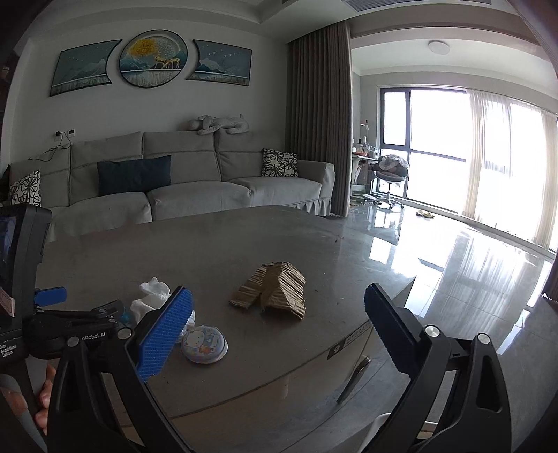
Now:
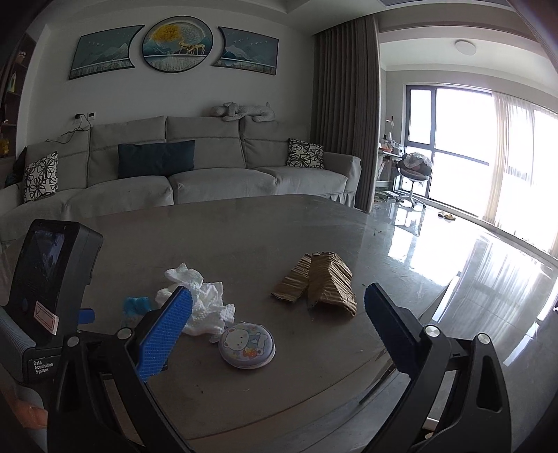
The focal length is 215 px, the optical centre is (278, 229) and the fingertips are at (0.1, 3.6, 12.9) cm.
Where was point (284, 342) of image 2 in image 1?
[237, 342]
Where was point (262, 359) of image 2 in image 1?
[214, 355]
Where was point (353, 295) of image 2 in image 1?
[303, 300]
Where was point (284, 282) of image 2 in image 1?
[240, 290]
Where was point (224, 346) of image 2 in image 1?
[185, 345]
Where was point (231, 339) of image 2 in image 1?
[190, 339]
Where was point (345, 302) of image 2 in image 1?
[292, 307]
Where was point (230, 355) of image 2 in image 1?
[189, 352]
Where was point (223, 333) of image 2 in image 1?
[184, 335]
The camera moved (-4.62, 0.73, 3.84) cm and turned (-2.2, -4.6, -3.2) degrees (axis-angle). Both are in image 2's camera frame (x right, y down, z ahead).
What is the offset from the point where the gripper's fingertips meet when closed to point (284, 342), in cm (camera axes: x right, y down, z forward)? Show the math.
In image 1: (237, 342)
Lens distortion: too large to triangulate
Depth ≈ 20.9 cm
Right of the camera ≈ 0.6 cm
Down from the camera ≈ 12.2 cm
From the fingertips = (right, down, depth) − fingertips = (0.6, 12.2, 20.9) − (0.1, 3.6, 12.9) = (0.5, 8.6, 8.0) cm
Is that point where the fingertips would close? no
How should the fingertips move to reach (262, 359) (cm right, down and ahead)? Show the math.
In image 1: (214, 355)
Lens distortion: too large to triangulate
Depth ≈ 17.6 cm
Right of the camera ≈ -1.5 cm
Down from the camera ≈ 12.3 cm
From the fingertips = (right, down, depth) − fingertips = (-1.5, 12.3, 17.6) − (0.1, 3.6, 12.9) = (-1.6, 8.7, 4.7) cm
Is that point where the fingertips would close? no
